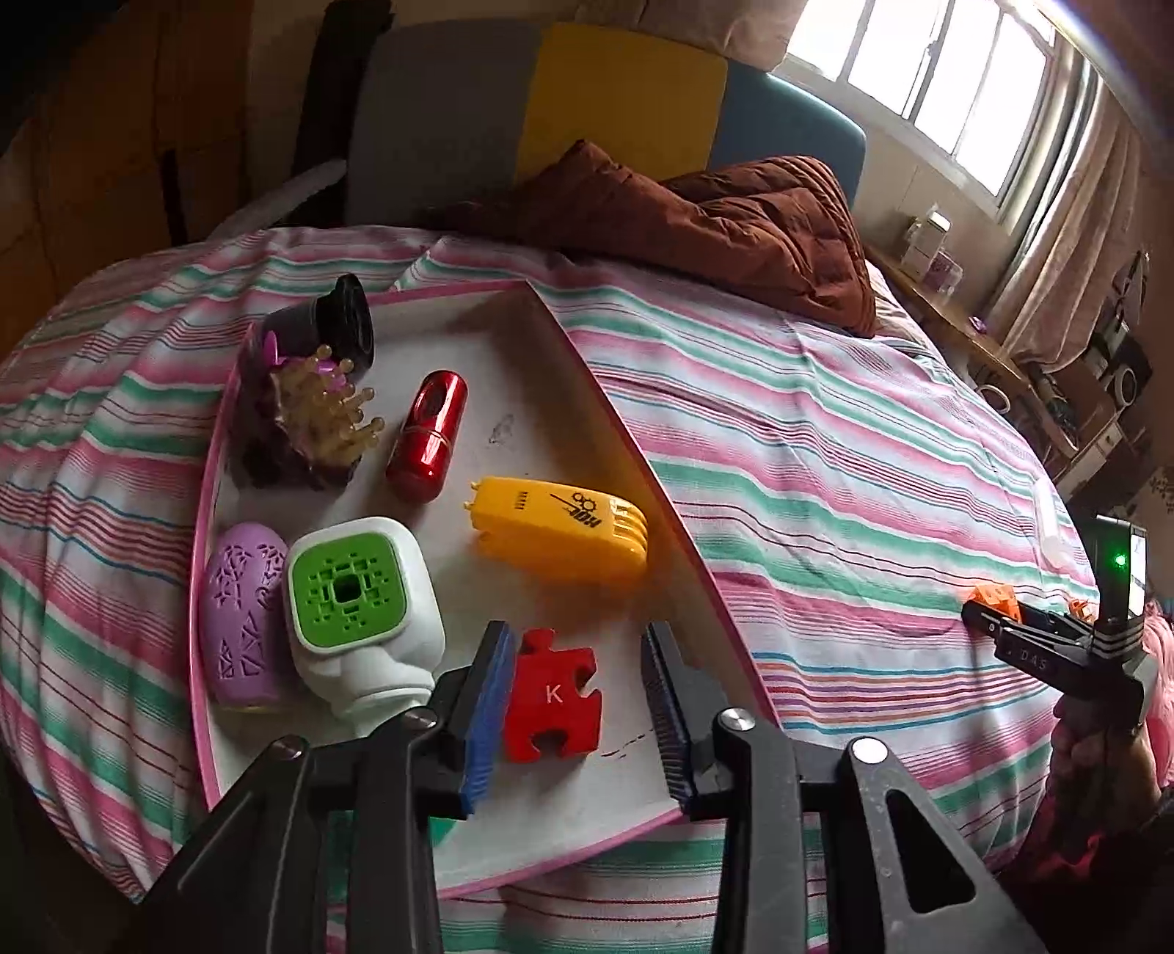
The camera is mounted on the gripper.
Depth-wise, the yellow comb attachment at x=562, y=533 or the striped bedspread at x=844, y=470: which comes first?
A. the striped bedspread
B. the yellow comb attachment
B
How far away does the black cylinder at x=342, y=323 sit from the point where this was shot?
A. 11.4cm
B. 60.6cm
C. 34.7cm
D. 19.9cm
D
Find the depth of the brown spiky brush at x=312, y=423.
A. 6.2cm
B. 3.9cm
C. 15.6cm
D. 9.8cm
C
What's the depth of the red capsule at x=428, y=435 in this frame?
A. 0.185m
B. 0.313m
A
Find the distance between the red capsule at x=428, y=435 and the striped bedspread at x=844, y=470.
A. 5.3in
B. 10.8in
B
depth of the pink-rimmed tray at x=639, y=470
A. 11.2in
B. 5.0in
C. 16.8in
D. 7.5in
D
